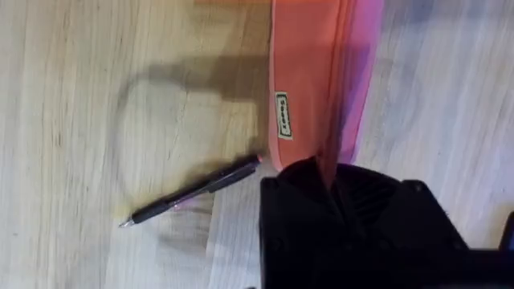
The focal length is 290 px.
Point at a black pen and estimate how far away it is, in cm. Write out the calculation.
Location: (193, 190)
Opposite edges: (127, 226), (260, 158)
Size in the image = sqrt((260 - 127)^2 + (226 - 158)^2) = 149 px
Actual size ≈ 14.2 cm
Distance from the camera = focal length * actual size / size in the image = 290 * 14.2 / 149 = 27.6 cm
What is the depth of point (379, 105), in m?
0.270
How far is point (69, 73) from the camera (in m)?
0.258
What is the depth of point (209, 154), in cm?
27.1
